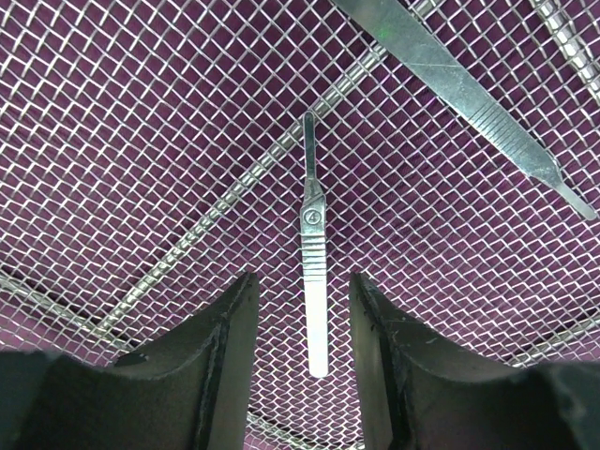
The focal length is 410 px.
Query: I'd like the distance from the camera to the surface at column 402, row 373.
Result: 0.061 metres.
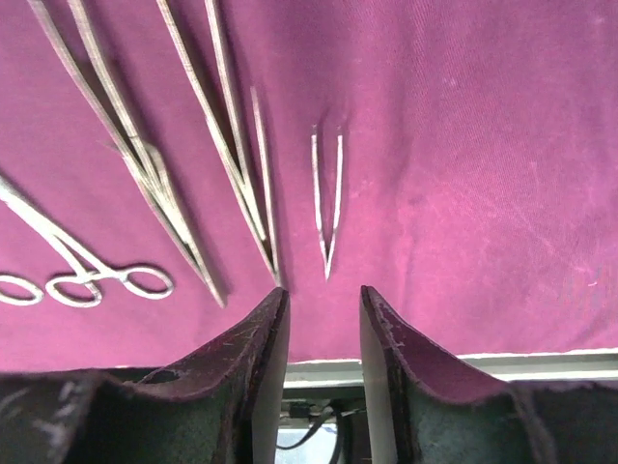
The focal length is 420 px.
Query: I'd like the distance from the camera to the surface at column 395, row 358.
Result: 0.083 metres.
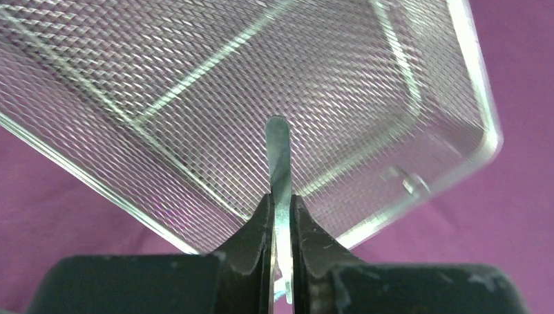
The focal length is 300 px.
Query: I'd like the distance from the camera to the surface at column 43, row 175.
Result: 0.254 metres.
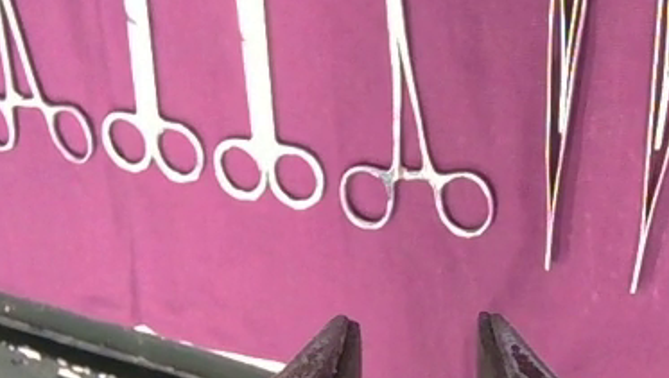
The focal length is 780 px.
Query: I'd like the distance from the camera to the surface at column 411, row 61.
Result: 0.293 metres.
